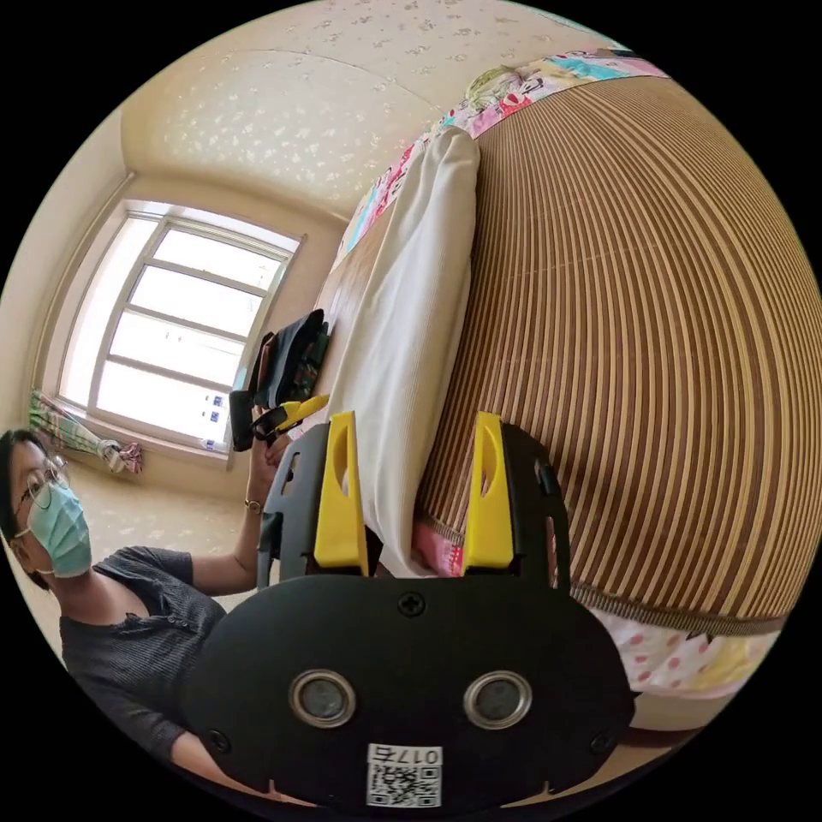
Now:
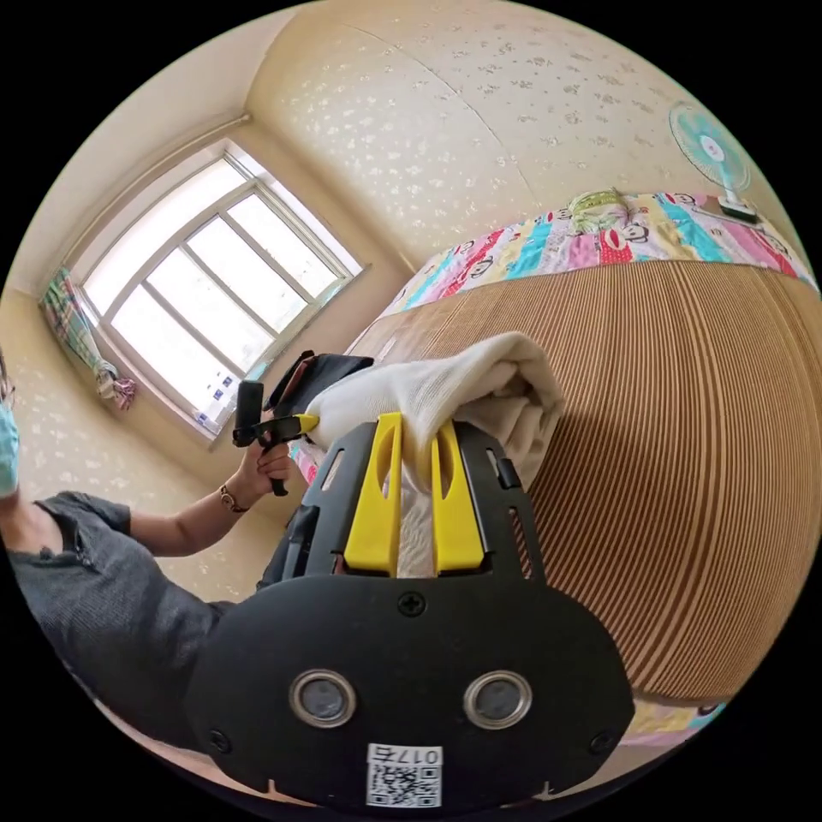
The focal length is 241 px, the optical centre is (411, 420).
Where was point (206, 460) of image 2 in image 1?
[229, 480]
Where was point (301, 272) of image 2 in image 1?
[244, 273]
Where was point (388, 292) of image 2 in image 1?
[331, 250]
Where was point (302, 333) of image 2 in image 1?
[266, 325]
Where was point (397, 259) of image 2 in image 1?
[329, 218]
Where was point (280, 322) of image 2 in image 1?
[244, 326]
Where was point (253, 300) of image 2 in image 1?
[211, 318]
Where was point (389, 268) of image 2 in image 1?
[324, 229]
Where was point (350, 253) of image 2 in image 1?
[281, 233]
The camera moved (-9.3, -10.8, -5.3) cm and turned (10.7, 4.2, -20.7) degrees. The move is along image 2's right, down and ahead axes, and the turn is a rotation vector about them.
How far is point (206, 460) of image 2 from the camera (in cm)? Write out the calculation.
Match in image 1: (229, 480)
Lens distortion: too large to triangulate
Depth ≈ 131.6 cm
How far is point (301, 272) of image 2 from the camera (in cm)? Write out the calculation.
Match in image 1: (244, 273)
Lens distortion: too large to triangulate
Depth ≈ 163.1 cm
